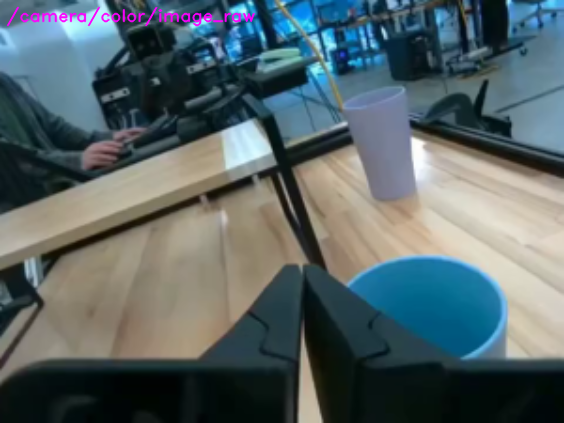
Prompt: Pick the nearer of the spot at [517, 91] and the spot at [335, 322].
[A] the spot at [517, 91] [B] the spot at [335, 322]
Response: B

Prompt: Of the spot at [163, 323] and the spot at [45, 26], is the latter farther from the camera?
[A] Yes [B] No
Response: A

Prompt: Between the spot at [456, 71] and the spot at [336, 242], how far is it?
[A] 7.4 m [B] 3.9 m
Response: B

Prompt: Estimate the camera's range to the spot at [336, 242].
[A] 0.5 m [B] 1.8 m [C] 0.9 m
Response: A

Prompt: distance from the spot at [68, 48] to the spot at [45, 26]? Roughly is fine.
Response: 0.2 m

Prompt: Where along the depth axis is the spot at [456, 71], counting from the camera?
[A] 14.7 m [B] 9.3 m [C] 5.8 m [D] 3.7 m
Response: D

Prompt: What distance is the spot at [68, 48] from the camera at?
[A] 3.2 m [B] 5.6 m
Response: A

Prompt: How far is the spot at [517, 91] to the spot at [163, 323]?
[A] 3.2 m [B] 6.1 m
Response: A

